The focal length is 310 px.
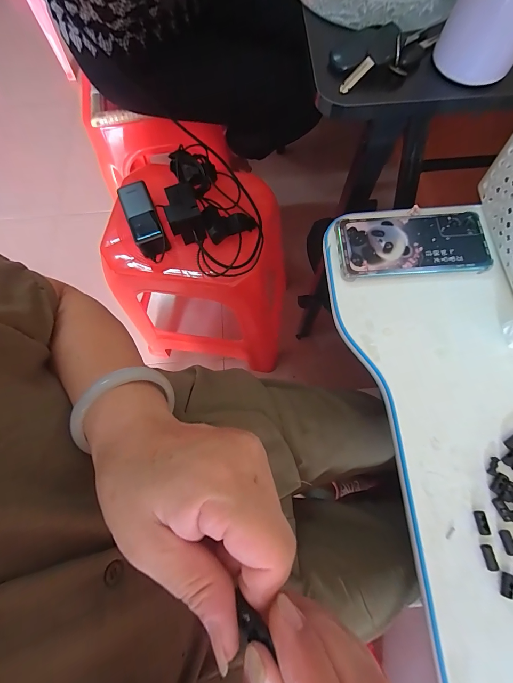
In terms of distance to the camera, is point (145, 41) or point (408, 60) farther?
point (145, 41)

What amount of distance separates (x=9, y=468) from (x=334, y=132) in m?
1.46

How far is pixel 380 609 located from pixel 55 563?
0.36 metres

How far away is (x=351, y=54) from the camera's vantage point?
0.32m

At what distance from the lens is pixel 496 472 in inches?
11.53

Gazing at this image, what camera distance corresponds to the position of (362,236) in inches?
14.35

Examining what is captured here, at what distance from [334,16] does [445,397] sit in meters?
0.42

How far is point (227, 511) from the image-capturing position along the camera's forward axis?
0.12 m

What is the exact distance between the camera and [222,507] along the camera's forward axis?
0.407 feet

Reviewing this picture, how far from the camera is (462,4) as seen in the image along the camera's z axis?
0.28m

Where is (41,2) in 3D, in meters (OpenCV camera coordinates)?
(-0.862, -1.357, 1.255)

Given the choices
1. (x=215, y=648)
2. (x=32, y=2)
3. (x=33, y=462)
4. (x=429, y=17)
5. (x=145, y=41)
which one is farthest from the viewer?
(x=32, y=2)

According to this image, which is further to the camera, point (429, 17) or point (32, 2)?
point (32, 2)

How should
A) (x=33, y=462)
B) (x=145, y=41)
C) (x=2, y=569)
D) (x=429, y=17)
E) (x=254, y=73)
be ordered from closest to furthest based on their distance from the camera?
(x=2, y=569) < (x=33, y=462) < (x=429, y=17) < (x=145, y=41) < (x=254, y=73)

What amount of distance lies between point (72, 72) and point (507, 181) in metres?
1.96

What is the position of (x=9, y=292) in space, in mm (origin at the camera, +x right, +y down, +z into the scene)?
(-180, -36, 229)

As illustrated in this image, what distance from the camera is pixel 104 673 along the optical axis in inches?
7.22

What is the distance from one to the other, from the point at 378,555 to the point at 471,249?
0.38 meters

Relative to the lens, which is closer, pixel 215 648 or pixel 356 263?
pixel 215 648

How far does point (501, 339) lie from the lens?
1.088 ft

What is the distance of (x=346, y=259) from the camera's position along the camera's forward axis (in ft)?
1.17

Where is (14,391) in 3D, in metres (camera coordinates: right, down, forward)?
(-0.150, 0.031, 0.194)

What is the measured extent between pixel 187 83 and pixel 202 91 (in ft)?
0.10
